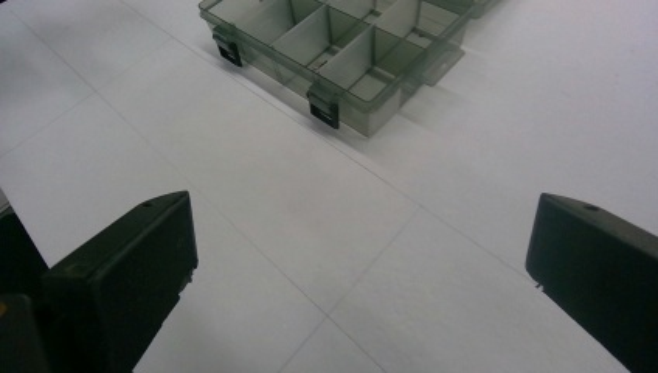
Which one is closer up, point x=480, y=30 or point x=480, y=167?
point x=480, y=167
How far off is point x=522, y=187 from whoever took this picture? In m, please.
0.223
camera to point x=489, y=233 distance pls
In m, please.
0.211
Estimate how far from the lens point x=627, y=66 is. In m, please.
0.260
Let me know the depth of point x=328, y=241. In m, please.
0.221
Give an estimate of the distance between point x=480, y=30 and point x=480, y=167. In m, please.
0.144
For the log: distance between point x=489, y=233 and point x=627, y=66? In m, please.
0.187
